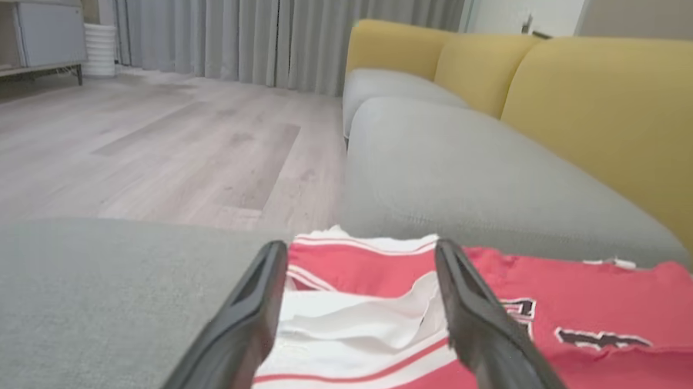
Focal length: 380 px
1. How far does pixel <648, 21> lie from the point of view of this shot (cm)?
123.6cm
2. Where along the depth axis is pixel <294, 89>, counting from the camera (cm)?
352.8cm
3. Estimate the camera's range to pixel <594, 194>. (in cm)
67.8cm
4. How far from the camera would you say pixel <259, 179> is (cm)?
145.5cm
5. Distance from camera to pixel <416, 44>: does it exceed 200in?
Nope
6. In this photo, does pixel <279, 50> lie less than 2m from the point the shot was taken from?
Nope
